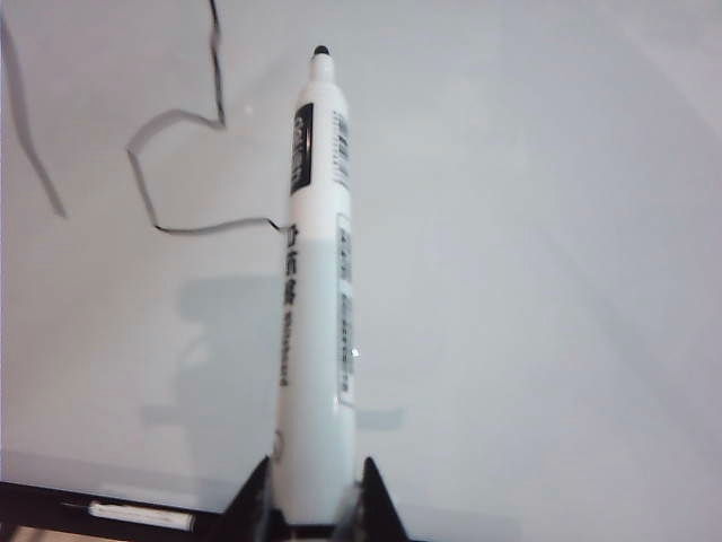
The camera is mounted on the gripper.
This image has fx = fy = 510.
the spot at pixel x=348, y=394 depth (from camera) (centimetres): 10.0
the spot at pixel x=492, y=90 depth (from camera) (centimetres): 57.9
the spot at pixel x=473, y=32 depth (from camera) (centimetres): 60.6
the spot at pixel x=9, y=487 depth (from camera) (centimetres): 54.7
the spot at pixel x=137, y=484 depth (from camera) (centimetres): 49.8
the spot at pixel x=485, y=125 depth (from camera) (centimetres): 56.2
